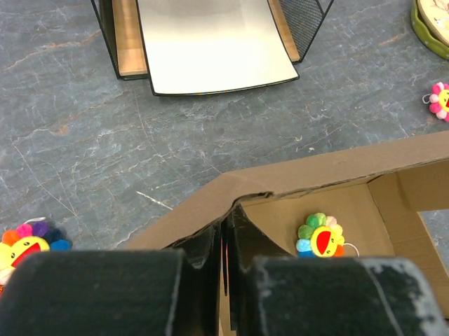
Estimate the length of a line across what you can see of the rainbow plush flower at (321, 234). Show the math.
True size ≈ 5.8 cm
Edge pixels: (298, 234), (343, 235)
Apparent size = √((343 − 298)² + (235 − 234)²) = 45 px
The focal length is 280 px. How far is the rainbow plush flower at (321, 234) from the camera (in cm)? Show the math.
Depth = focal length × true size ÷ apparent size = 280 × 5.8 ÷ 45 = 36.1 cm
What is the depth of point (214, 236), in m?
0.093
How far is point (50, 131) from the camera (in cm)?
36.5
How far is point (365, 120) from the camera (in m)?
0.441
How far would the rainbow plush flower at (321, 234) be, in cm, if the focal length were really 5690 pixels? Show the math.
Depth = focal length × true size ÷ apparent size = 5690 × 5.8 ÷ 45 = 733.4 cm
